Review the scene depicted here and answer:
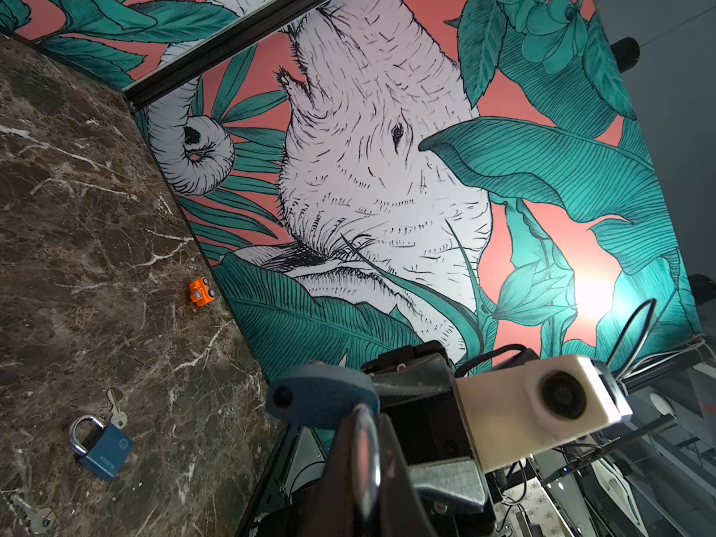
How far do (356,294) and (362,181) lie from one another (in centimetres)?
24.1

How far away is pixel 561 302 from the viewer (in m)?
0.682

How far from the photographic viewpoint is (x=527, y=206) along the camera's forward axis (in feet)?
2.140

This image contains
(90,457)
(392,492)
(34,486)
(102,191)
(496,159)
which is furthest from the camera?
(496,159)

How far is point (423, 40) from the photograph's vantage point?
623 millimetres

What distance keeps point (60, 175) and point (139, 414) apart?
306 millimetres

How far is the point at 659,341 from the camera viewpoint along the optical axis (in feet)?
2.257

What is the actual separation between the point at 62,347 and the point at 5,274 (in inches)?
3.27

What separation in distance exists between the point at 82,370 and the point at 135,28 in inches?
21.56

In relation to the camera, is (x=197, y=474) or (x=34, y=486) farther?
(x=197, y=474)

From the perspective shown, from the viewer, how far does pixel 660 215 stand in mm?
637

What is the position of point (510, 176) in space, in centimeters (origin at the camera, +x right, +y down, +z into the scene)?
(33.3, -18.9, 64.5)

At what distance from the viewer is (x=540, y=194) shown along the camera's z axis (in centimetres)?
64.7

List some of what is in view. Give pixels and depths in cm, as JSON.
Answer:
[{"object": "orange toy", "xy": [200, 292], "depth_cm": 53.3}, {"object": "small silver key", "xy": [115, 408], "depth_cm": 34.5}]

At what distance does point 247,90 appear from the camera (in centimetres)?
65.7

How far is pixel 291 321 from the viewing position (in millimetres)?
724

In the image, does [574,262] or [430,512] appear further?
[574,262]

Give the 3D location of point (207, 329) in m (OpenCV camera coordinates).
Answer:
(-0.268, 0.100, 0.545)
